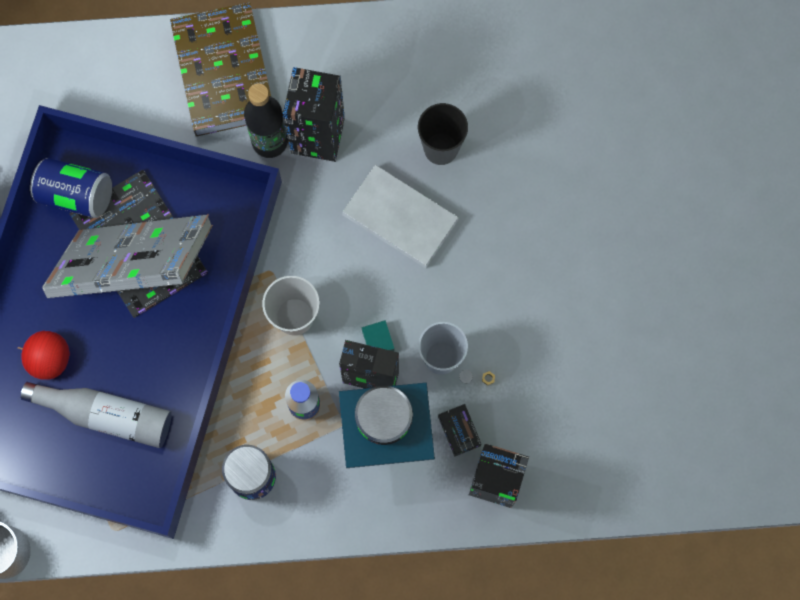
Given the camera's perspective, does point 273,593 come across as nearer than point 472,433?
No

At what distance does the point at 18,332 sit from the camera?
103.63 inches

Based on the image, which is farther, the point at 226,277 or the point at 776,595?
the point at 776,595

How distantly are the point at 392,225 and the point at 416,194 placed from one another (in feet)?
0.212

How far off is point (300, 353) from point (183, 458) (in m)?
0.258

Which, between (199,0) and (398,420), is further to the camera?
(199,0)

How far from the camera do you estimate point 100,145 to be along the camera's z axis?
2.700 m

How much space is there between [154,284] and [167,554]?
0.426 meters

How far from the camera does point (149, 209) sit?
8.744 feet

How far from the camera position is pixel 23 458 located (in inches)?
101.91

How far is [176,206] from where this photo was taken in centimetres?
267.8

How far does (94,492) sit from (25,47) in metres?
0.753

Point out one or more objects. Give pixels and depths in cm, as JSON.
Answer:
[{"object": "book", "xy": [218, 65], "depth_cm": 269.9}]

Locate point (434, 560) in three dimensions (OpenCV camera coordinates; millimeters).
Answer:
(71, 539, 3409)

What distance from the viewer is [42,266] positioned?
2.656 m

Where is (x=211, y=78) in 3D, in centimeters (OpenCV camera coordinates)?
(-30.8, -36.2, 269.4)

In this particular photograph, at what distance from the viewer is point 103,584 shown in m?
3.397

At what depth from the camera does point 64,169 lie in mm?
2612
